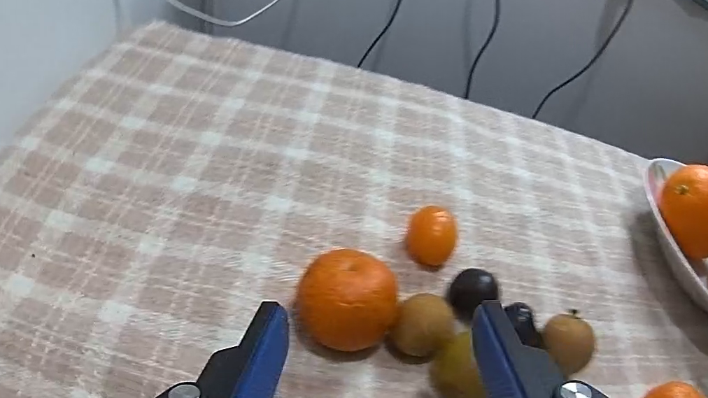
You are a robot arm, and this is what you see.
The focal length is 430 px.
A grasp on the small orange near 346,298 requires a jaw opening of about 3.7 centimeters.
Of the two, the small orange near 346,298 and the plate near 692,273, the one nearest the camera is the small orange.
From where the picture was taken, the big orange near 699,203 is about 22.6 centimeters away.
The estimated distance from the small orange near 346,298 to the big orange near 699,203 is 23.6 centimeters.
